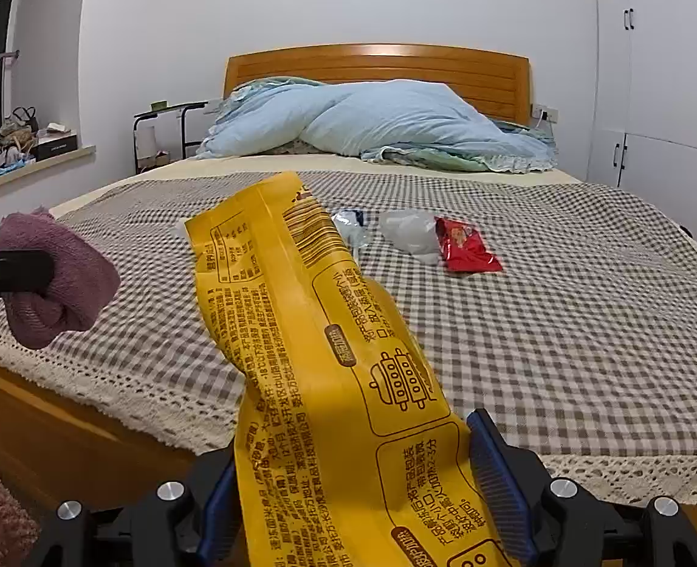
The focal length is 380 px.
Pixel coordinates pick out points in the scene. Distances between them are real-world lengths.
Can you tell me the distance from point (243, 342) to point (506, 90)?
7.035 ft

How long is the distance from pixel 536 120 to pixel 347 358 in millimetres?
2188

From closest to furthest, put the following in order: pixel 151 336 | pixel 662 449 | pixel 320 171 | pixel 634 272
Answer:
1. pixel 662 449
2. pixel 151 336
3. pixel 634 272
4. pixel 320 171

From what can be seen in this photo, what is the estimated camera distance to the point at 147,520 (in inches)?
2.29

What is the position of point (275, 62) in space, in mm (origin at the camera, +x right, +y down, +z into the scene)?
(-443, -1317, 1927)

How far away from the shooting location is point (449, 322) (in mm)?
292

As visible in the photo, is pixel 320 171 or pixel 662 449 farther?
pixel 320 171

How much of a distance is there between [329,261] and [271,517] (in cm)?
9.0

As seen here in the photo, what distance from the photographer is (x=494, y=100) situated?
176.9cm

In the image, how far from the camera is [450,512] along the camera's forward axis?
8.5 centimetres

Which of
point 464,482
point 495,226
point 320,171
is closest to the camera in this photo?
point 464,482

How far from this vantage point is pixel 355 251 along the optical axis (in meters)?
0.425

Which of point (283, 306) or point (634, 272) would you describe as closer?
point (283, 306)

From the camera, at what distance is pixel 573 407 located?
0.637 ft

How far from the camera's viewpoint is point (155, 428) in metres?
0.200

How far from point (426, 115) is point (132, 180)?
105.2 centimetres

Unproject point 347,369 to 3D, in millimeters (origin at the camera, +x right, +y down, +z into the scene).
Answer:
(0, 24, 104)

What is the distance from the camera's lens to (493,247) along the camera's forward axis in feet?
1.505

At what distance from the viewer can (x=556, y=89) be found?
5.620 feet

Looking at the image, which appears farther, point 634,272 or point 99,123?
point 99,123

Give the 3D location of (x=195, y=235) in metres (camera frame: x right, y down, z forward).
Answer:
(-0.072, -0.024, 0.166)

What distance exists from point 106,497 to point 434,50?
7.292ft

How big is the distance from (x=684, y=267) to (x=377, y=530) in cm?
63.6
